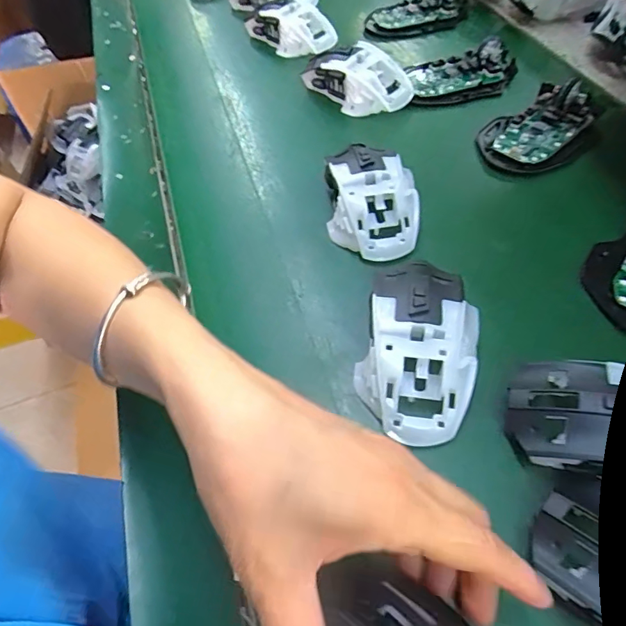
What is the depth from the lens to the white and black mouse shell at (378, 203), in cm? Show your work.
Edges: (372, 147), (372, 262)
Actual size across the line of sight ≈ 8.4 cm
Size in pixels = 262 − 147 = 115 px
Focal length ≈ 460 px
Distance = focal length × actual size ÷ size in pixels = 460 × 8.4 ÷ 115 = 33.6 cm
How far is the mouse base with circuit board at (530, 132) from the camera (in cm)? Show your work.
Edges: (490, 167), (590, 95)
Actual size across the line of sight ≈ 10.2 cm
Size in pixels = √((590 − 490)² + (167 − 95)²) = 123 px
Distance = focal length × actual size ÷ size in pixels = 460 × 10.2 ÷ 123 = 38.1 cm
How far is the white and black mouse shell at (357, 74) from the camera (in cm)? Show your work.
Edges: (321, 54), (401, 109)
Actual size across the line of sight ≈ 9.2 cm
Size in pixels = √((401 − 321)² + (109 − 54)²) = 97 px
Distance = focal length × actual size ÷ size in pixels = 460 × 9.2 ÷ 97 = 43.6 cm
